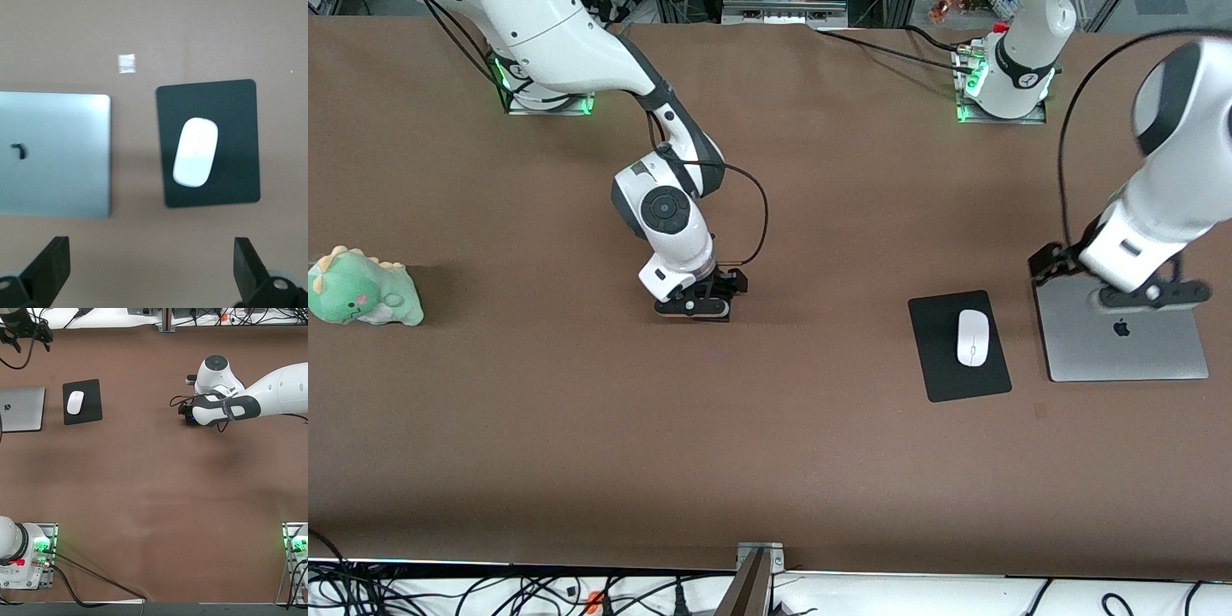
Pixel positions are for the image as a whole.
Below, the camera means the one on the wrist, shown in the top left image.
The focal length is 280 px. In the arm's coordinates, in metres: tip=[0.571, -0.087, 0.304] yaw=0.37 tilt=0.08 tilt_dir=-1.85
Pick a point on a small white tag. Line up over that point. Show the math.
Small white tag: at (127, 64)
Where the gripper would land: (172, 148)
Offset right in the image: about -0.071 m
Offset up in the image: about 0.139 m
Image right, in the arm's axes = (cos(yaw), sin(yaw)) = (cos(0.37), sin(0.37)) = (0.932, 0.362)
Image up, in the arm's axes = (-sin(yaw), cos(yaw)) = (-0.362, 0.932)
Move = offset right * image right + offset up * image up = -0.071 * (0.932, 0.362) + 0.139 * (-0.362, 0.932) = (-0.116, 0.104) m
Target = tip + move = (0.571, -0.087) + (-0.116, 0.104) = (0.455, 0.017) m
Length of the move = sqrt((-0.116)^2 + 0.104^2) = 0.156 m
Lined up to begin with (within 0.02 m)? 0.156 >= 0.02, so no
